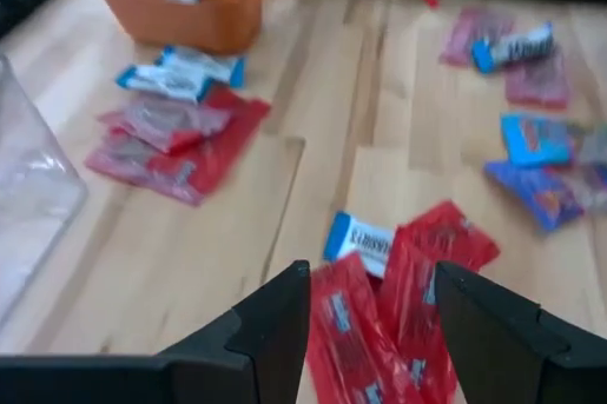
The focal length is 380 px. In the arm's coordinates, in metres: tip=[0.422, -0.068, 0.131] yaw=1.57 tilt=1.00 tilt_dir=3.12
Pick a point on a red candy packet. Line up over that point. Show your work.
Red candy packet: pixel (361, 375)
Spot straight below the gripper: (352, 383)
Error right in the picture ≈ 0.005 m
Error up in the picture ≈ 0.004 m
Picture right, in the arm's axes = (cos(yaw), sin(yaw)) = (cos(1.57), sin(1.57)) = (0.001, 1.000)
Picture up, in the arm's axes = (-sin(yaw), cos(yaw)) = (-1.000, 0.001)
Move = error right × picture right + error up × picture up = 0.005 × (0.001, 1.000) + 0.004 × (-1.000, 0.001) = (-0.004, 0.005) m
Target = tip + move = (0.422, -0.068) + (-0.004, 0.005) = (0.418, -0.063) m
Distance to move = √((-0.004)² + 0.005²) = 0.006 m
Lined up before moving (within 0.02 m)? 0.006 < 0.02, so yes
